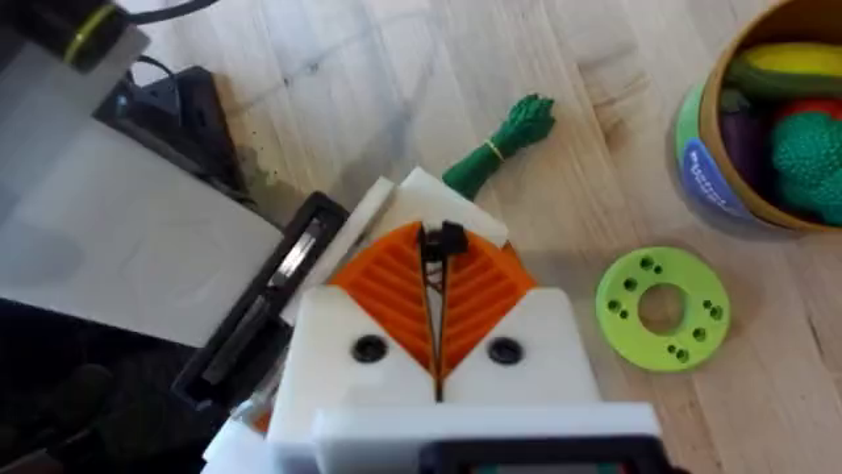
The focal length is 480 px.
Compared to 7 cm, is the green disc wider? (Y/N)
Y.
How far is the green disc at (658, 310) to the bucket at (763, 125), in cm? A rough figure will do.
14 cm.
